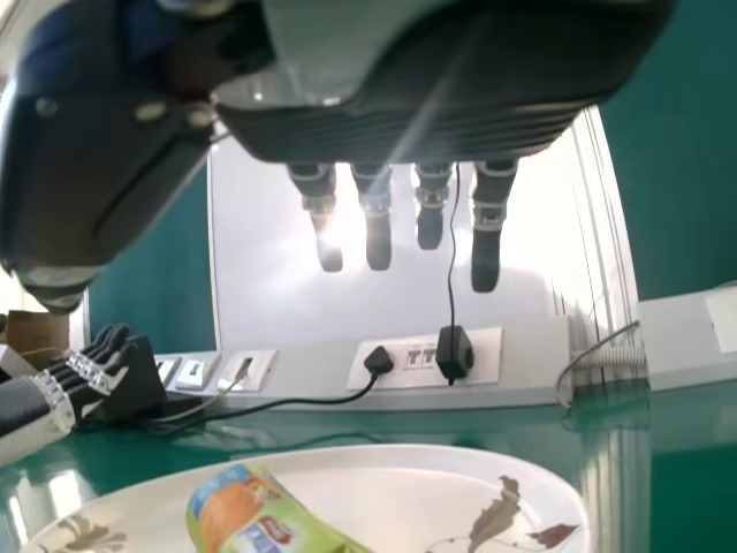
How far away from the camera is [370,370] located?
59.6 cm

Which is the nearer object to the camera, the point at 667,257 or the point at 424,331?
the point at 667,257

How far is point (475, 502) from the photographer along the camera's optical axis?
0.744 ft

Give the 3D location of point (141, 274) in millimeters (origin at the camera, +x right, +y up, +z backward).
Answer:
(-668, 6, -1042)

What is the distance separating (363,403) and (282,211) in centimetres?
40.3

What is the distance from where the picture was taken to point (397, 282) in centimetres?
68.5

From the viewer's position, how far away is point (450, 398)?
526 mm

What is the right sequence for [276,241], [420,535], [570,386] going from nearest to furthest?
[420,535] → [570,386] → [276,241]

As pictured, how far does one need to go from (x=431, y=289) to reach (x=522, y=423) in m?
0.29

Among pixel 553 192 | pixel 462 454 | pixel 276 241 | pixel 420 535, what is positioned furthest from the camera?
pixel 276 241

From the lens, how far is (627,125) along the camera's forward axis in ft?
1.75

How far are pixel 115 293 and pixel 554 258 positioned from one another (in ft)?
3.81

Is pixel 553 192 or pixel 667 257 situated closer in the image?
pixel 667 257

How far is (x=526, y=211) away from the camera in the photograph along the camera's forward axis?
59.9 cm

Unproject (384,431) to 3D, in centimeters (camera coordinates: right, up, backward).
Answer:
(-1.1, -18.0, -48.8)

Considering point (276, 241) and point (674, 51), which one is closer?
point (674, 51)

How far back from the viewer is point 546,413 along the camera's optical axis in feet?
1.43

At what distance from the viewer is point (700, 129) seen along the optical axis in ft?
1.59

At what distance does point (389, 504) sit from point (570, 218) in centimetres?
46.5

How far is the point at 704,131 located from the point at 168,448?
79.6 cm

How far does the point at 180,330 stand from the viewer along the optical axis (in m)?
0.95

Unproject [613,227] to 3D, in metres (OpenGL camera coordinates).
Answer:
(0.297, 0.067, -0.542)

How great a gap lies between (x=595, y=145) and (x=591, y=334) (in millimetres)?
262
